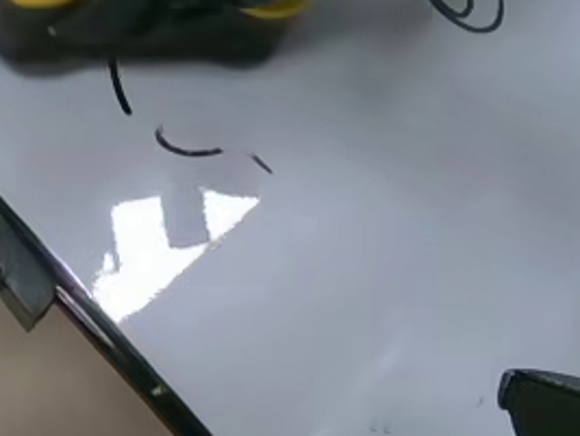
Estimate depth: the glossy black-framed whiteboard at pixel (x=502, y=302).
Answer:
7 inches
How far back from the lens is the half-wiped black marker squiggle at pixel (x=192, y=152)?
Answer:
7 inches
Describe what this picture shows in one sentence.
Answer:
A close view of a shiny, pale grey-white board with a dark edge, a few black curved marks and a bright patch of reflected light, with dark objects intruding at the top and lower right.
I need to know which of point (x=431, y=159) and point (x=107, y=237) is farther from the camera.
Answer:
point (x=431, y=159)
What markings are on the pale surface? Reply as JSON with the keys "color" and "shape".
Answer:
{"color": "black", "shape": "curved, partly broken lines"}
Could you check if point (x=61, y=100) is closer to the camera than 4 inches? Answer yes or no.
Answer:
no
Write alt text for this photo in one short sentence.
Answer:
Glossy whiteboard with broken black pen strokes and a bright glare.
